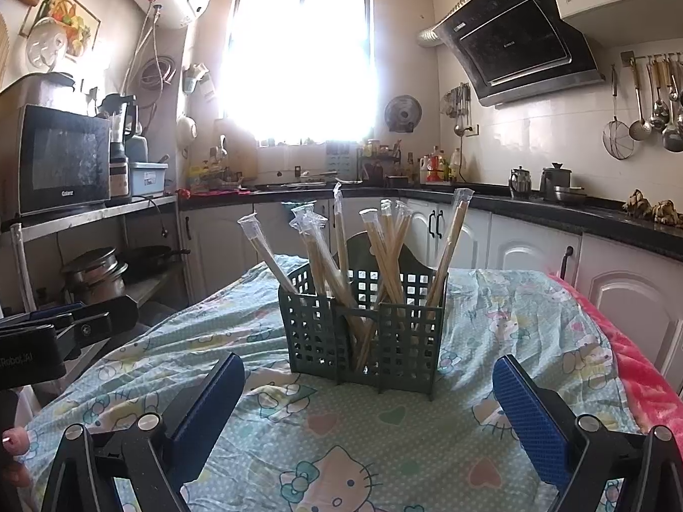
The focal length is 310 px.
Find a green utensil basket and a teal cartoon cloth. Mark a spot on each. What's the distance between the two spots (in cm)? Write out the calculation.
Green utensil basket: at (406, 342), depth ≈ 30.5 cm
Teal cartoon cloth: at (327, 487), depth ≈ 20.0 cm
Gap across the image ≈ 12.2 cm
Depth gap = 30.5 − 20.0 = 10.5 cm
Total distance = √(gap across the image² + depth gap²) = √(12.2² + 10.5²) = 16.1 cm
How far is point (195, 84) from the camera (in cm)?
158.1
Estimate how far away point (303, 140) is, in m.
2.061
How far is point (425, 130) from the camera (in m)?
2.186
